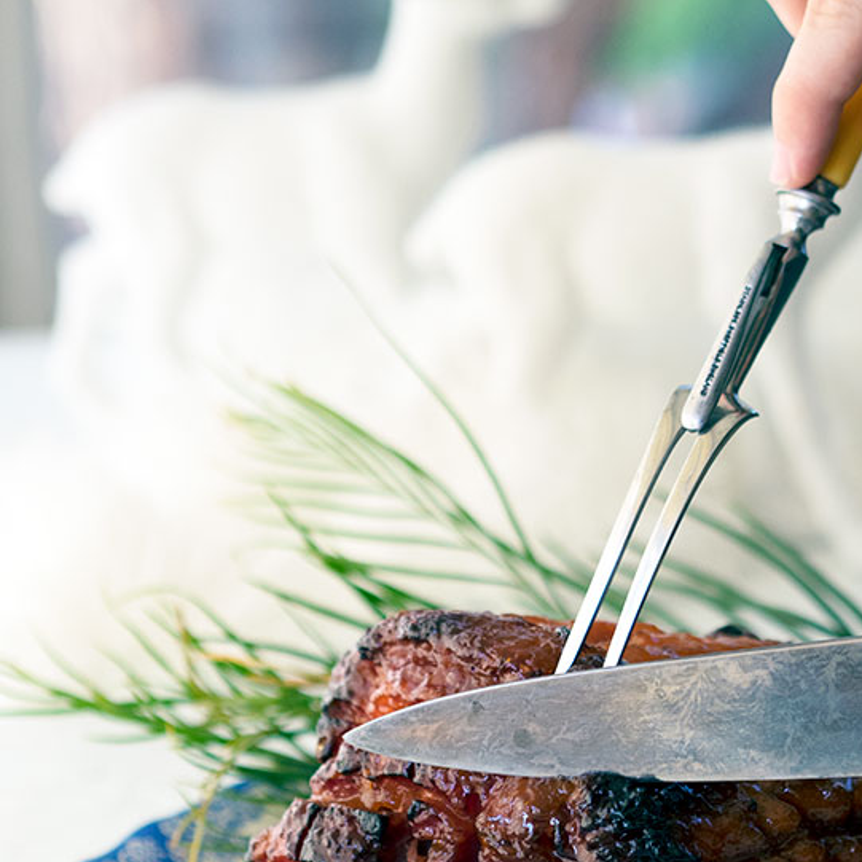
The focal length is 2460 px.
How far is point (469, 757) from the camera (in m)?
0.62
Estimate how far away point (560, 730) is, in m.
0.61
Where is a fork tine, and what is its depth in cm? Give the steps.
Position in the image: (626, 525)
Opposite edges: (560, 674), (684, 387)
Size in pixels = √((684 − 560)² + (674 − 387)²) = 313 px
Actual size ≈ 8.2 cm
Depth = focal length × actual size / size in pixels = 2460 × 8.2 / 313 = 64.4 cm
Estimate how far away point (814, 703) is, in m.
0.61
